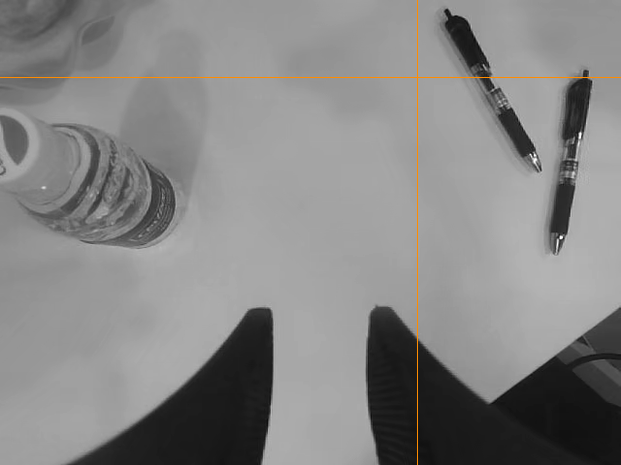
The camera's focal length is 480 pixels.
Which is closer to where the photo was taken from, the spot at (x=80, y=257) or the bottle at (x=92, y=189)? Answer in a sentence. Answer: In this photo, of the spot at (x=80, y=257) and the bottle at (x=92, y=189), the one closer to the camera is the bottle at (x=92, y=189).
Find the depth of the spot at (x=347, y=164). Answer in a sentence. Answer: From the lens, the spot at (x=347, y=164) is about 14.7 inches away.
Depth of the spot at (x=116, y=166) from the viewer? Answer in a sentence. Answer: In this image, the depth of the spot at (x=116, y=166) is roughly 9.8 inches.
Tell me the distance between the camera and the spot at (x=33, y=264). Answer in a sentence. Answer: As far as I can tell, the spot at (x=33, y=264) is 14.2 inches from the camera.
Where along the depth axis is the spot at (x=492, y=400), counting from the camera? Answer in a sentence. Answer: From the lens, the spot at (x=492, y=400) is about 14.0 inches away.
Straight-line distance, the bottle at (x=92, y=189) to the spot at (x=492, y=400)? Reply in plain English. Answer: Straight-line distance, the bottle at (x=92, y=189) to the spot at (x=492, y=400): 12.1 inches.
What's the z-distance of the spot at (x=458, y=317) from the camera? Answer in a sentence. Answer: The camera is separated from the spot at (x=458, y=317) by 14.2 inches.
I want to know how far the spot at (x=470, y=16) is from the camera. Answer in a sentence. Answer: The depth of the spot at (x=470, y=16) is 15.3 inches.
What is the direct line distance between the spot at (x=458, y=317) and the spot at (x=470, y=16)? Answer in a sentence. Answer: The vector from the spot at (x=458, y=317) to the spot at (x=470, y=16) has a length of 9.4 inches.
